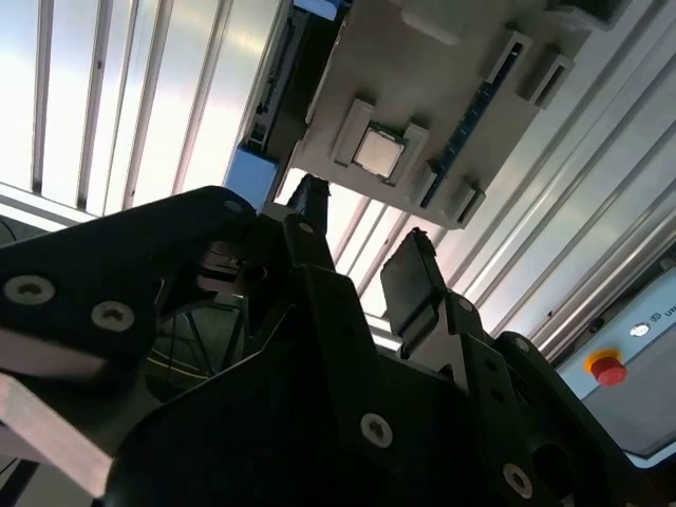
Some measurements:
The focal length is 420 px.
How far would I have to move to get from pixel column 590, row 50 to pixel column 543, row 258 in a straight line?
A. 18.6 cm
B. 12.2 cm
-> A. 18.6 cm
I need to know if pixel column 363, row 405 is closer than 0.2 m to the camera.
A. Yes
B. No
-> A. Yes
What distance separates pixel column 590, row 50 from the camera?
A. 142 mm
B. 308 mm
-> B. 308 mm
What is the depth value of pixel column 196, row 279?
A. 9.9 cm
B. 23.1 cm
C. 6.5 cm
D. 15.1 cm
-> A. 9.9 cm
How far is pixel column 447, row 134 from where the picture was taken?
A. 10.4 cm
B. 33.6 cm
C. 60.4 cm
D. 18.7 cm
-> B. 33.6 cm
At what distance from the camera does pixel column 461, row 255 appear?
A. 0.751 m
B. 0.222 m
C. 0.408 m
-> C. 0.408 m
